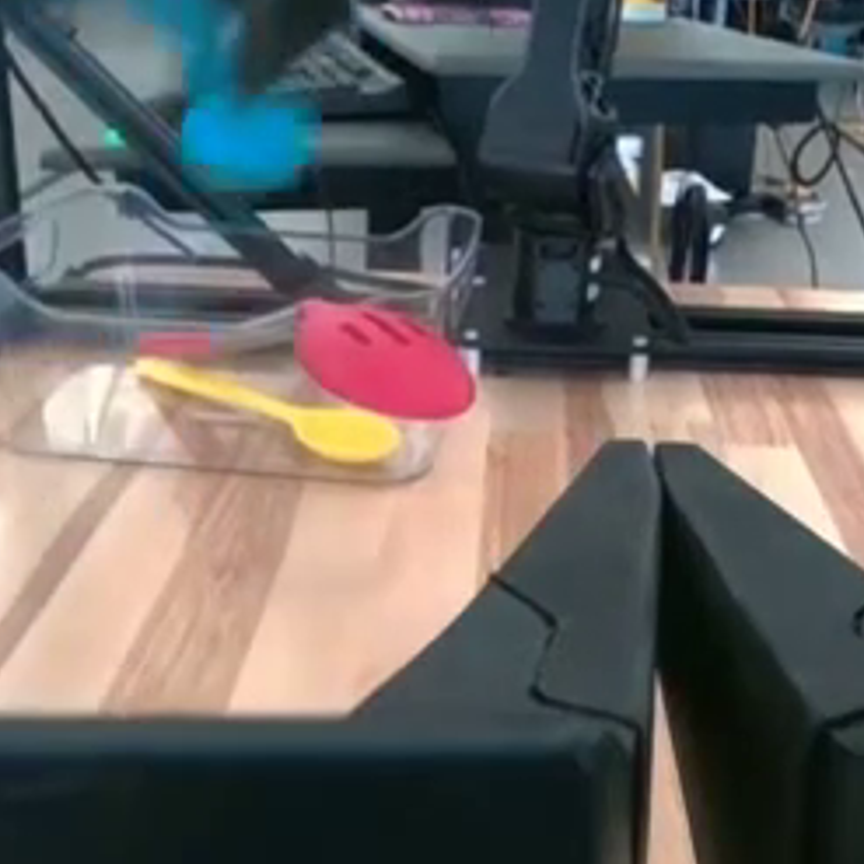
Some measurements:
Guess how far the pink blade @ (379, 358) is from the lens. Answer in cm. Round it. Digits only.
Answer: 48
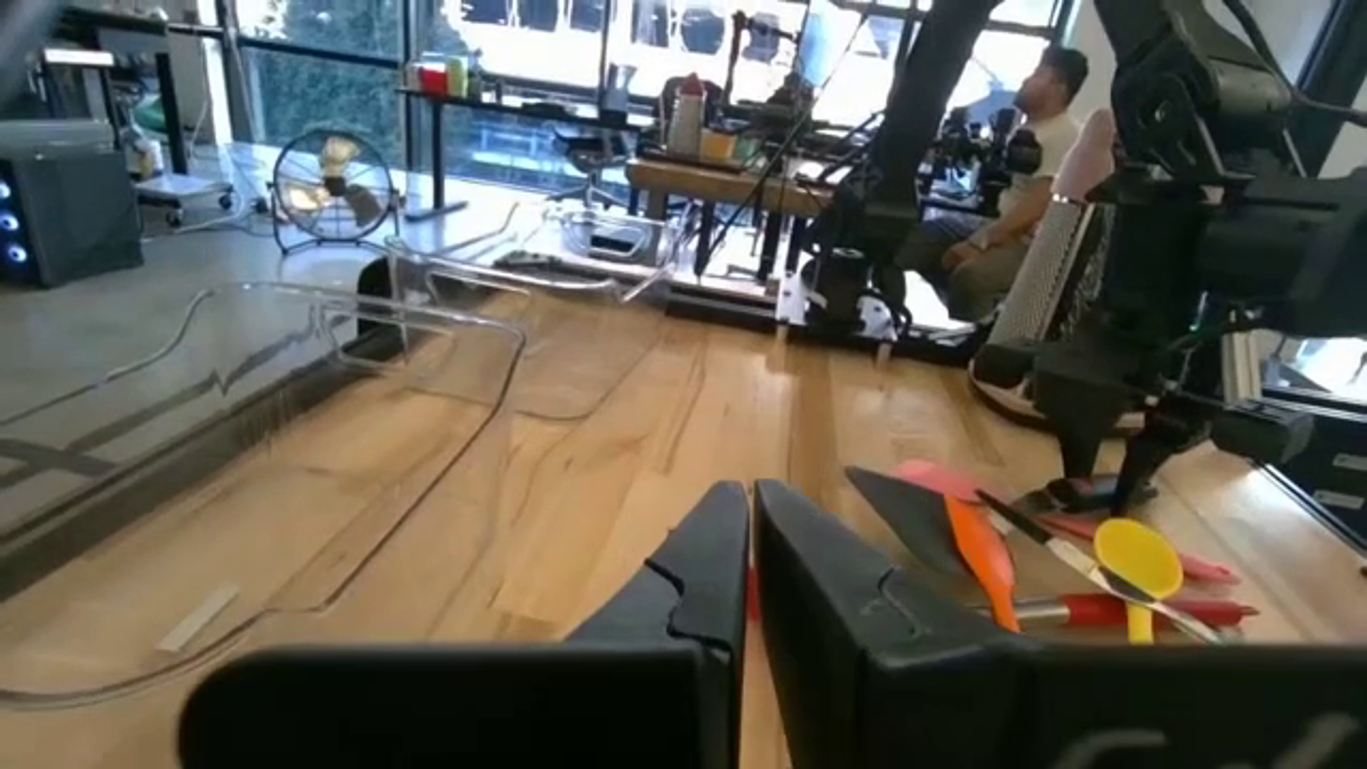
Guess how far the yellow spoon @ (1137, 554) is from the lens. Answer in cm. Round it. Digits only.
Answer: 38
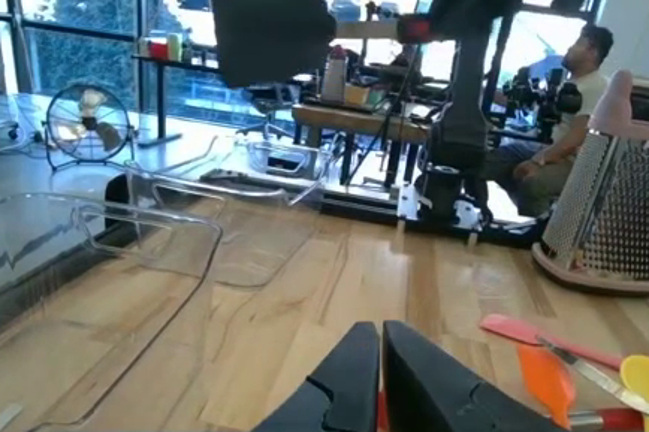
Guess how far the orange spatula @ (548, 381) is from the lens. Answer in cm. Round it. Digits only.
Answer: 36
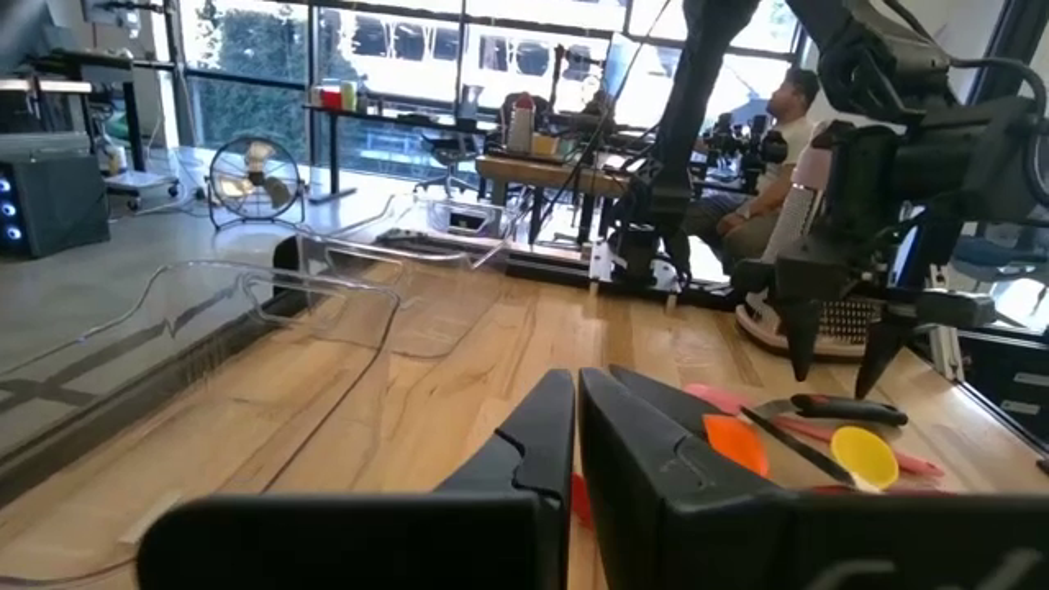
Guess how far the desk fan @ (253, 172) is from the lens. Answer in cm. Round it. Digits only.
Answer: 390
